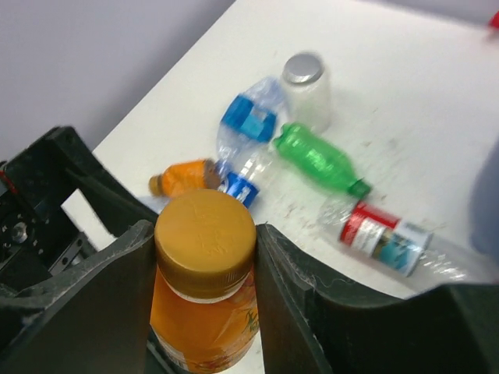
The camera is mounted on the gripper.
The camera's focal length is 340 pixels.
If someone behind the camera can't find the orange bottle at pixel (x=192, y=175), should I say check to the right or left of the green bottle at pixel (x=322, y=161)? left
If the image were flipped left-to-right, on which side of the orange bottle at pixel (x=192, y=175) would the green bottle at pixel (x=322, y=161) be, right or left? left
